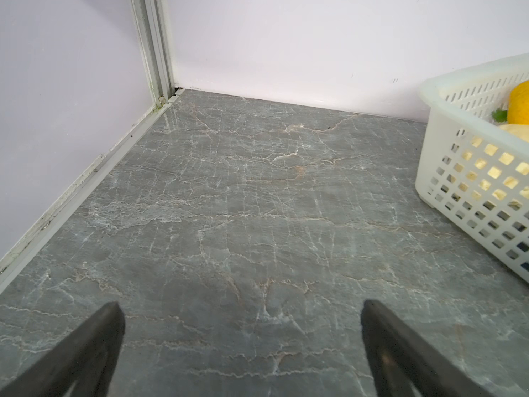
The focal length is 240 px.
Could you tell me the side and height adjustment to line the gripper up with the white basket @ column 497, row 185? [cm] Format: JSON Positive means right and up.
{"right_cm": 20.1, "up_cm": 0.2}
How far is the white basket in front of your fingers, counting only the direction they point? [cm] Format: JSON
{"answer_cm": 9.9}
